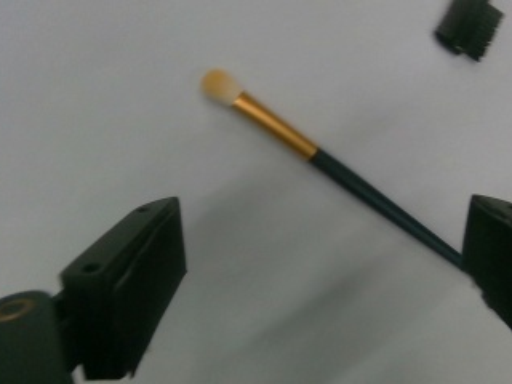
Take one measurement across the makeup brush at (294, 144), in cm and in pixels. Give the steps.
Actual size ≈ 11.6 cm
Edge pixels: (205, 75), (424, 244)
Size in the image = sqrt((424 - 205)^2 + (244 - 75)^2) = 277 px
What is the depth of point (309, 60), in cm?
13.6
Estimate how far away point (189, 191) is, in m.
0.132
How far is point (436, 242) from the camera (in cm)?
15.4
